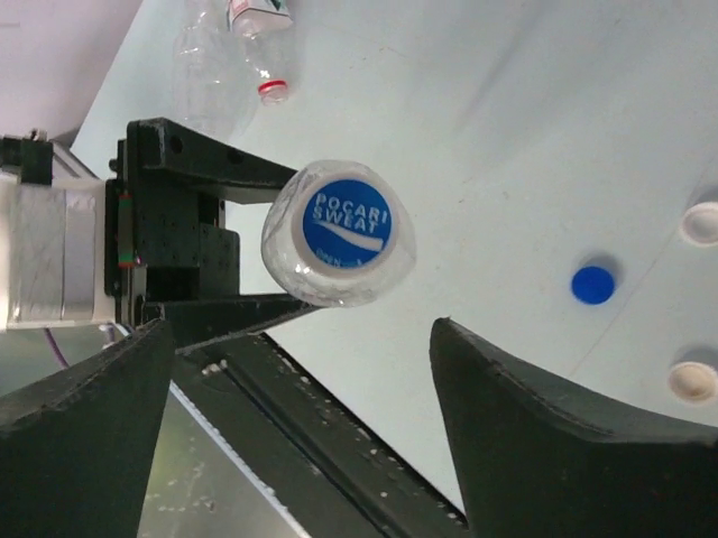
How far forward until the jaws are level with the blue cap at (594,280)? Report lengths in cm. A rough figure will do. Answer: around 15 centimeters
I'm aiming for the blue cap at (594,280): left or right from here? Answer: right
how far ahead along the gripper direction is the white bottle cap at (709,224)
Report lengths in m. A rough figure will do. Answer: around 0.16 meters
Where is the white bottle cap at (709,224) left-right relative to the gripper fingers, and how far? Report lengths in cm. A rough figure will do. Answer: 29 centimeters to the right
